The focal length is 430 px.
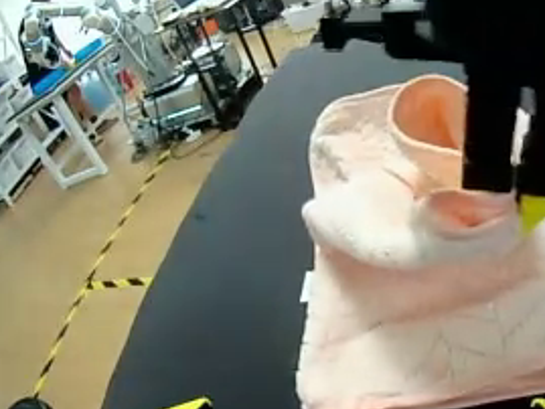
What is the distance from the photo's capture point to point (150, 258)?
1.835 m

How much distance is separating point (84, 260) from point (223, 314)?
2.020 meters

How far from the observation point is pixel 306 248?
35.1 centimetres

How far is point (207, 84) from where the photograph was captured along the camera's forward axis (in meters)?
2.471

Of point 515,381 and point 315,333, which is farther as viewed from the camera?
point 315,333

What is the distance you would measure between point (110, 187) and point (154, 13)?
4.056 feet

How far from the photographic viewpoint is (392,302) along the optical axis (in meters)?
0.206

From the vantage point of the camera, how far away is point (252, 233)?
1.297 feet

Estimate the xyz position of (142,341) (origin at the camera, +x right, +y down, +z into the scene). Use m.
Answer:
(-0.117, 0.114, 0.349)

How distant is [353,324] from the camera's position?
21.0 centimetres

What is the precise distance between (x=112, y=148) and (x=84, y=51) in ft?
2.628

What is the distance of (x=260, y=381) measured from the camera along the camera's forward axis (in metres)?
0.271

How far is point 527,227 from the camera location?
0.531 feet

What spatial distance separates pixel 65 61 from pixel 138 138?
0.799 metres

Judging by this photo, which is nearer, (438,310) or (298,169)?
(438,310)

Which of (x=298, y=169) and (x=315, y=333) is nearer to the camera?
(x=315, y=333)

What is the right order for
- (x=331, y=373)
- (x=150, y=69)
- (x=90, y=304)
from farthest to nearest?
(x=150, y=69)
(x=90, y=304)
(x=331, y=373)

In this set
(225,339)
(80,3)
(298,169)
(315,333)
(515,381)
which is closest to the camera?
(515,381)

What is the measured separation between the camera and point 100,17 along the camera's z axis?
232.7 cm

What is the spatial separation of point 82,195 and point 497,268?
2945mm

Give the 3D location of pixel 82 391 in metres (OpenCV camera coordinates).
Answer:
(-0.759, 0.672, 1.411)

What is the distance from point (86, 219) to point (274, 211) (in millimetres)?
2333

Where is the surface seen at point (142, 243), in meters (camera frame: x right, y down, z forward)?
(-0.612, 0.172, 1.946)
